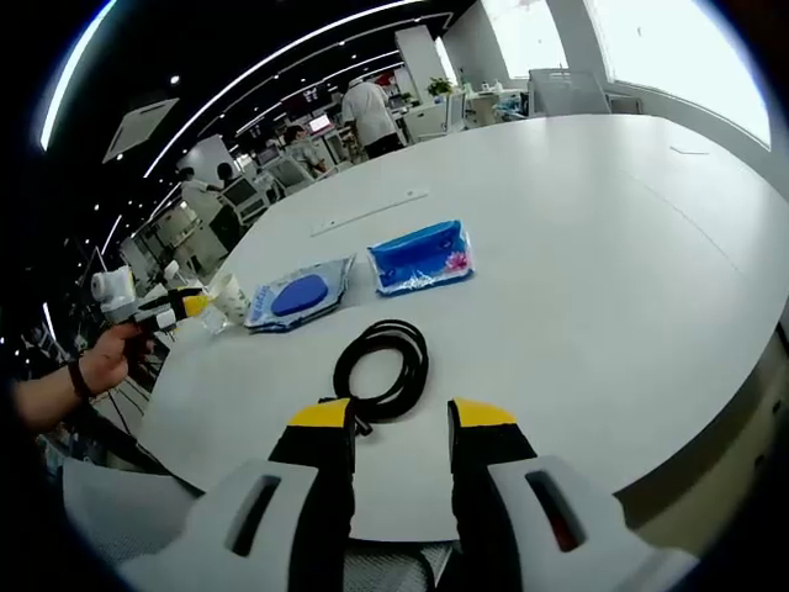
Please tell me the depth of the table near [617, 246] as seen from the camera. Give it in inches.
About 9.9 inches.
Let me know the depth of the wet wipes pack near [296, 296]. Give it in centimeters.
It's about 40.1 centimeters away.
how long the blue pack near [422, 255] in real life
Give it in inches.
Best guess, 5.3 inches.
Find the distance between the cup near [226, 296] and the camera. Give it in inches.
It's about 15.3 inches away.
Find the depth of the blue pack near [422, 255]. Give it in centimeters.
It's about 34.9 centimeters away.
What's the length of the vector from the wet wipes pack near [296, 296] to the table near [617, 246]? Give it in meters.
approx 0.482 meters
